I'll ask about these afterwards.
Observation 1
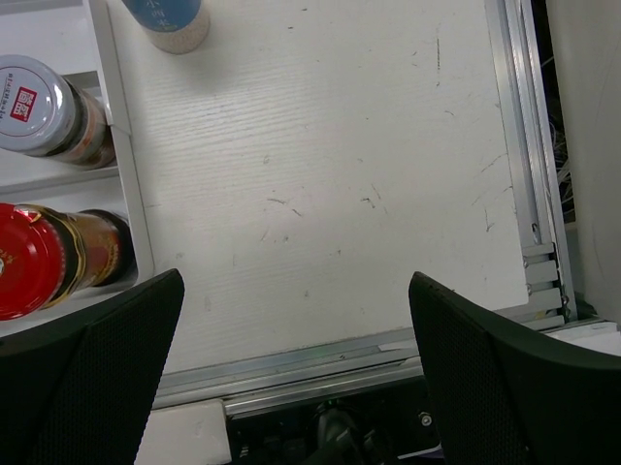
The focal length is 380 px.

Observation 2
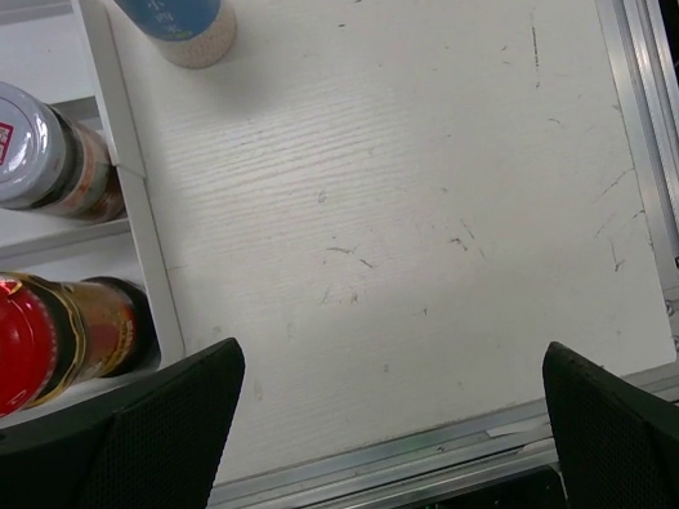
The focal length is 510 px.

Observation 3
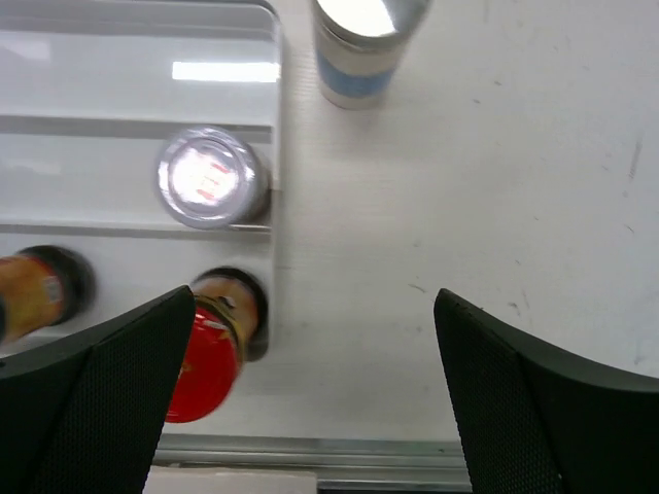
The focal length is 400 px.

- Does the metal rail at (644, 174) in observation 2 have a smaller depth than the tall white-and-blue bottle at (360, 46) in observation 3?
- no
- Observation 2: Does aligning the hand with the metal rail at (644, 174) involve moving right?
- yes
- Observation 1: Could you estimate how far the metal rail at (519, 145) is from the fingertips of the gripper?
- roughly 13.4 inches
